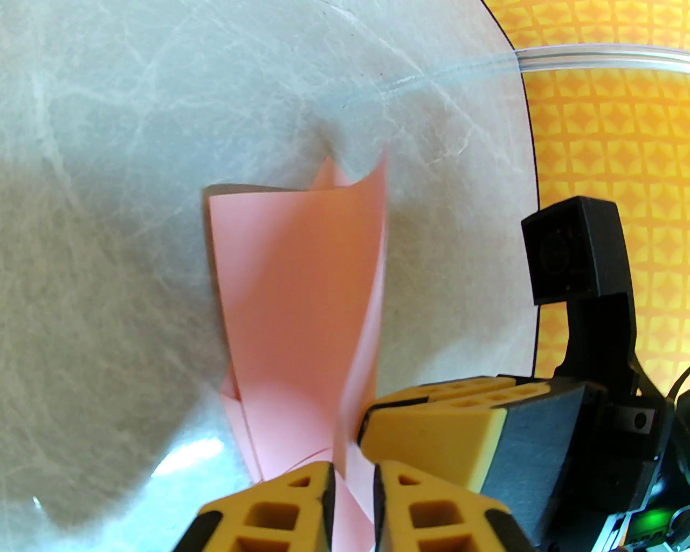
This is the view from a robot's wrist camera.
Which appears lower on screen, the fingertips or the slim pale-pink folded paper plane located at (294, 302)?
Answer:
In the image, the fingertips appear lower than the slim pale-pink folded paper plane located at (294, 302).
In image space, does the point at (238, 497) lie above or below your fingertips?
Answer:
In the shot, the point at (238, 497) is below the fingertips.
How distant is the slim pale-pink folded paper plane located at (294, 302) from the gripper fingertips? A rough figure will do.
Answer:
2in, roughly.
